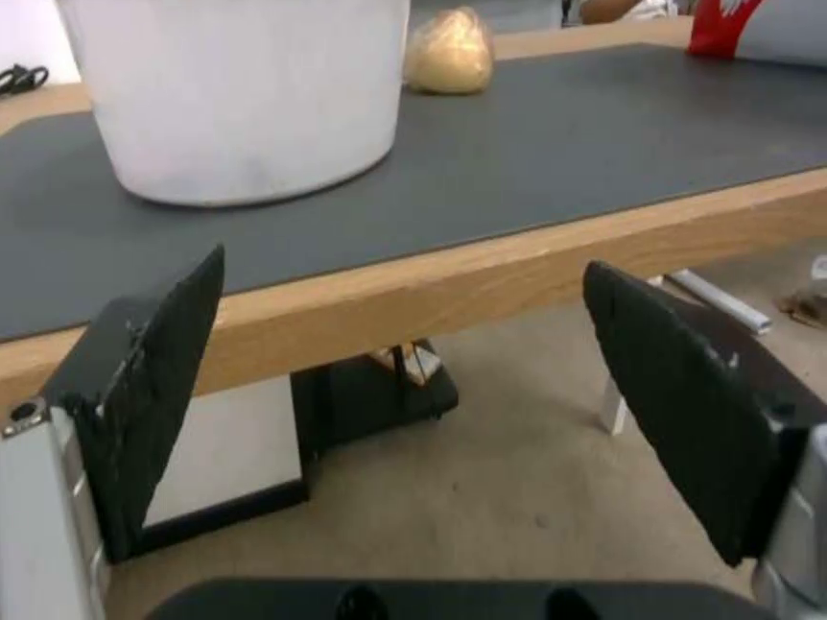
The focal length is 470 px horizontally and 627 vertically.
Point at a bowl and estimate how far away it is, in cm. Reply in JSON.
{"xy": [242, 73], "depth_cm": 23.7}
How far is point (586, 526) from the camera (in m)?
1.051
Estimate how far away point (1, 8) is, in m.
0.681
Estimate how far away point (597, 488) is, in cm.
111.5
